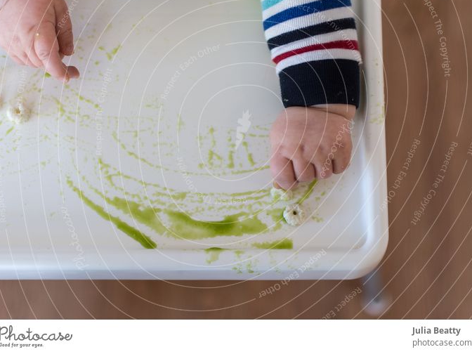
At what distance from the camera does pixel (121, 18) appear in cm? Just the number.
58.4
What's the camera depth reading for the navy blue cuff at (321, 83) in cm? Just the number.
55.7
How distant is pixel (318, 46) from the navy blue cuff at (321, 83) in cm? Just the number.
2.7
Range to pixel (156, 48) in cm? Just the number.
57.9
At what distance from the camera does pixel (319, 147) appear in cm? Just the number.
55.4
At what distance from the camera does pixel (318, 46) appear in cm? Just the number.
55.7
